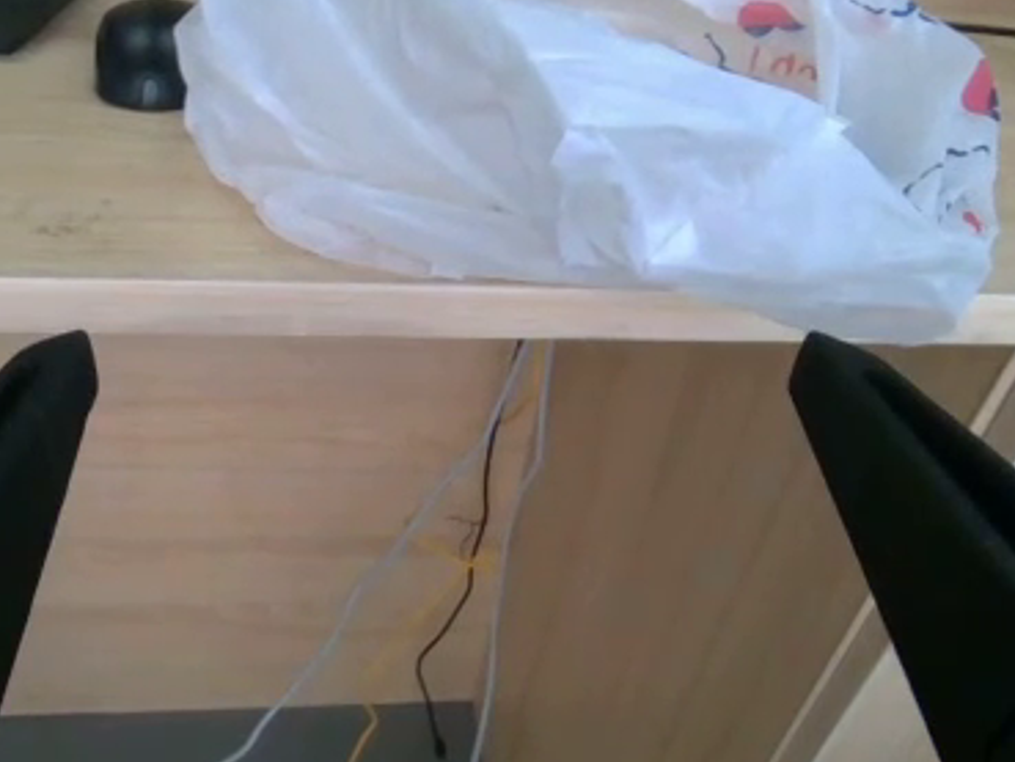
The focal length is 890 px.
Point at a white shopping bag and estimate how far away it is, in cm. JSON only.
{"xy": [551, 75], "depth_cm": 17.4}
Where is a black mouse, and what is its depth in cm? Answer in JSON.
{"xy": [138, 53], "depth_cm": 36.1}
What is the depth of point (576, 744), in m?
0.784
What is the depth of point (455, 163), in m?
0.241
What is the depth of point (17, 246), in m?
0.274
